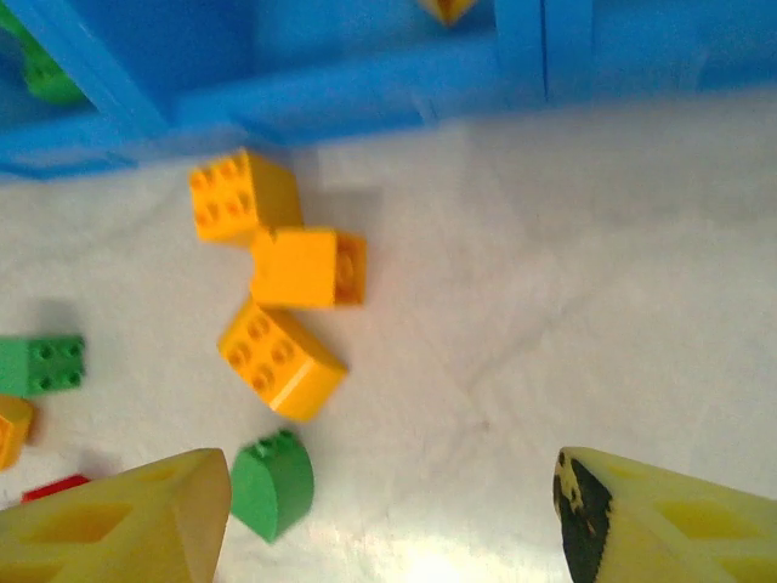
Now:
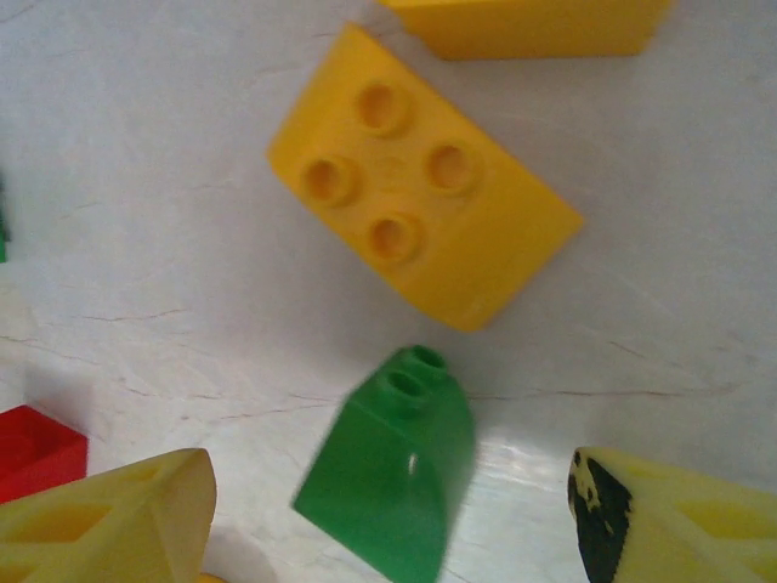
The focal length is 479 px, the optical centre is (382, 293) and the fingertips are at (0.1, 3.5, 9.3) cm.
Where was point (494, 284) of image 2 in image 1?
[307, 399]
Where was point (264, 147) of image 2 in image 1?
[215, 339]
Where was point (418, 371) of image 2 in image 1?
[277, 439]
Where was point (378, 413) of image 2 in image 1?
[254, 458]
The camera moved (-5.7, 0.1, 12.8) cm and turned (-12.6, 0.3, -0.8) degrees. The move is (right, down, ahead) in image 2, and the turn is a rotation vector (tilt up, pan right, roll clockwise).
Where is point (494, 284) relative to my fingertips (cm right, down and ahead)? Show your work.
Match in image 1: (307, 399)
Lens distortion: small
Without the rotation = (307, 399) rotated by (12.6, -0.3, 0.8) degrees = (305, 291)
Parallax in x = 305 - 494 = -189 px
Pixels from centre = 305 - 382 = -77 px
Depth = (focal length × move right - pixels from centre × move ahead) / parallax = (479 × (-5.7) - (-77) × 12.8) / (-189) = (-2730.3 - (-985.6)) / (-189) = -1744.7 / (-189) = 9.2 cm
Right of the camera = (x - centre x) × depth / focal length = (494 - 382) × 9.2 / 479 = 2.2 cm
Down from the camera = (y - centre y) × depth / focal length = (284 - 293) × 9.2 / 479 = -0.2 cm
Offset = (right, down, depth) - fingertips = (2.2, -0.2, 9.2) - (0.1, 3.5, 9.3) = (2.1, -3.7, -0.1) cm
Would the fingertips close on that exact spot? no
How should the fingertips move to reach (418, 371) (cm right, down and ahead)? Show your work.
Match in image 1: (277, 439)
Lens distortion: small
Without the rotation = (277, 439) rotated by (12.6, -0.3, 0.8) degrees = (277, 328)
Parallax in x = 277 - 418 = -141 px
Pixels from centre = 277 - 382 = -105 px
Depth = (focal length × move right - pixels from centre × move ahead) / parallax = (479 × (-5.7) - (-105) × 12.8) / (-141) = (-2730.3 - (-1344)) / (-141) = -1386.3 / (-141) = 9.8 cm
Right of the camera = (x - centre x) × depth / focal length = (418 - 382) × 9.8 / 479 = 0.7 cm
Down from the camera = (y - centre y) × depth / focal length = (371 - 293) × 9.8 / 479 = 1.6 cm
Offset = (right, down, depth) - fingertips = (0.7, 1.6, 9.8) - (0.1, 3.5, 9.3) = (0.6, -1.9, 0.5) cm
Would the fingertips close on that exact spot? maybe
